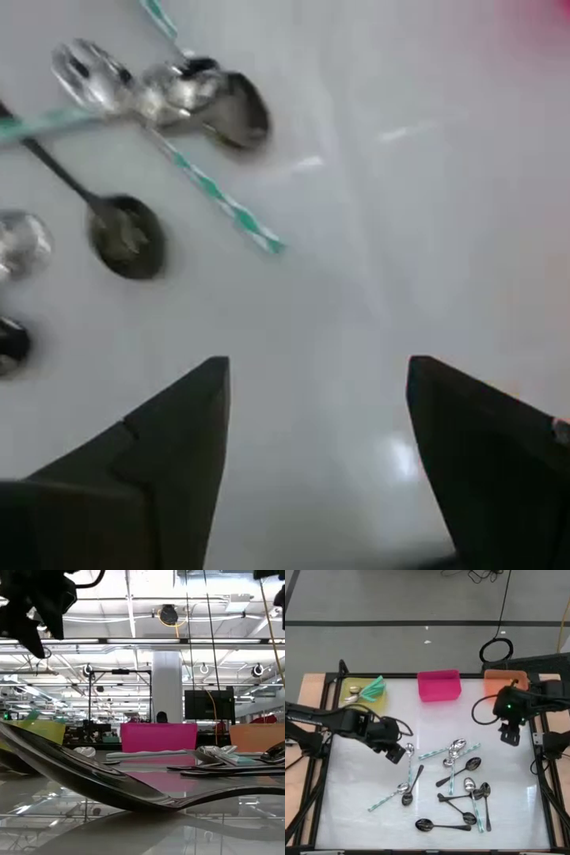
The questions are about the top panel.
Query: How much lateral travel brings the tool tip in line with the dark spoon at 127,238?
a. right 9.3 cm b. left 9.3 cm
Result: b.
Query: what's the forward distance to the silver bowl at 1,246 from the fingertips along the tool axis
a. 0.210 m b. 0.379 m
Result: a.
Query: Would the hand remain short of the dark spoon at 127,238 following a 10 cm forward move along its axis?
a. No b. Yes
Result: b.
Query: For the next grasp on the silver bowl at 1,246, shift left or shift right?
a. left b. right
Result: a.
